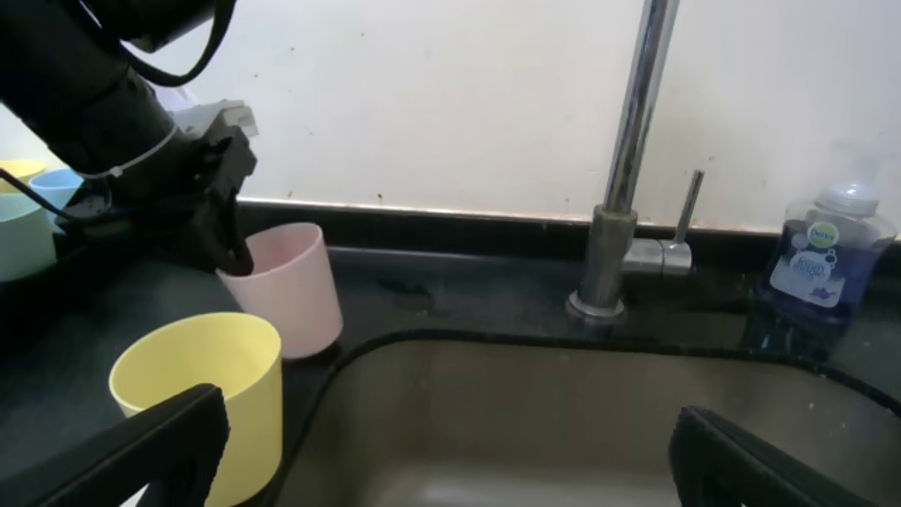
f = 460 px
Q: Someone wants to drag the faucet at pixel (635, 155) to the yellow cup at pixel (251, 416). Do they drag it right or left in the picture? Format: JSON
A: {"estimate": "left"}
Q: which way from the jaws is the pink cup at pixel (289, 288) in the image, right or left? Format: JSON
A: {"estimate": "left"}
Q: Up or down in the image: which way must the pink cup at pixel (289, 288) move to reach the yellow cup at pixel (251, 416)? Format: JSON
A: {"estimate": "down"}
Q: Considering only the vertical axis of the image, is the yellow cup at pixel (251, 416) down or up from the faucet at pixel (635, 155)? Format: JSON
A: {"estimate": "down"}
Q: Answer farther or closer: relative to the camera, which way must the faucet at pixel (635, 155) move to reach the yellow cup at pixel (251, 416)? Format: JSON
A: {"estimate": "closer"}
